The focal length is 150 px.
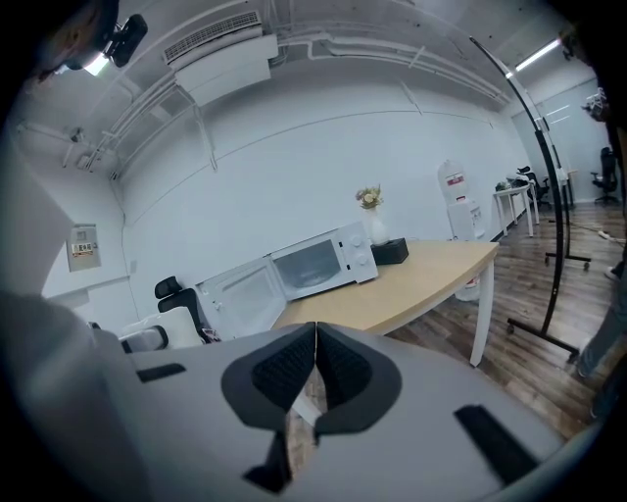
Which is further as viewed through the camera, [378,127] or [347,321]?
[378,127]

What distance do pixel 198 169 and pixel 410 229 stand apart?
2430 mm

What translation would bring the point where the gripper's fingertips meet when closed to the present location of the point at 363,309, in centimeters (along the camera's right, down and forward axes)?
(15.6, 13.3, 32.9)

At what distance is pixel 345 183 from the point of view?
135.3 centimetres

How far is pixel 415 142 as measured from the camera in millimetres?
1348

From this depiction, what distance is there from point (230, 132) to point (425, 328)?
275.9cm

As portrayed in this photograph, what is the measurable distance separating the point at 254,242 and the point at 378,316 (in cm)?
126.7

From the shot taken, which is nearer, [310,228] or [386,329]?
[386,329]

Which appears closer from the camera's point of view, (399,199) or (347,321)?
(347,321)

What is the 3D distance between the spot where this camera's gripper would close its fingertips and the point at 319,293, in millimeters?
594

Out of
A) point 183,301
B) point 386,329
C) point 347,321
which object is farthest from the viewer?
point 183,301

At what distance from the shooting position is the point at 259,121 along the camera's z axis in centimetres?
126.1

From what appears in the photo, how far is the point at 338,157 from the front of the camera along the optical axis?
133.0 cm

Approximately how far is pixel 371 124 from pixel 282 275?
1.85 meters

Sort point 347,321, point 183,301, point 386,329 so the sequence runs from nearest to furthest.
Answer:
point 386,329
point 347,321
point 183,301

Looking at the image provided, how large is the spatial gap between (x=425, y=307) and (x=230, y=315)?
1.819 feet

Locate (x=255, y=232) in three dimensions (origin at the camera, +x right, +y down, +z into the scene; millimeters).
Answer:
(-586, -167, 1342)

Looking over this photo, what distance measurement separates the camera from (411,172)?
4.506ft

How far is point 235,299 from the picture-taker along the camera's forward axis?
15.33 inches

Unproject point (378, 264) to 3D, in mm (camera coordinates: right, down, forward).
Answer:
(334, 75, 761)

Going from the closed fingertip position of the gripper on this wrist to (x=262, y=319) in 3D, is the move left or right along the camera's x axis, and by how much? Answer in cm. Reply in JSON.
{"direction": "left", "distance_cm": 18.3}

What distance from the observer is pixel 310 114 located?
50.46 inches

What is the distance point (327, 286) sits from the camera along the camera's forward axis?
0.66 metres

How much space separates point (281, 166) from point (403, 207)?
4.299ft

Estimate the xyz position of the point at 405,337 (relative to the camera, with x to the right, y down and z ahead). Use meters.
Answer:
(0.746, 0.739, 1.033)

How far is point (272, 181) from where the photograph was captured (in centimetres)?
131.8

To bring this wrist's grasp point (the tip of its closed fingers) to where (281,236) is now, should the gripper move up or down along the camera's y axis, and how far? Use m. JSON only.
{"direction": "up", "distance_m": 0.180}
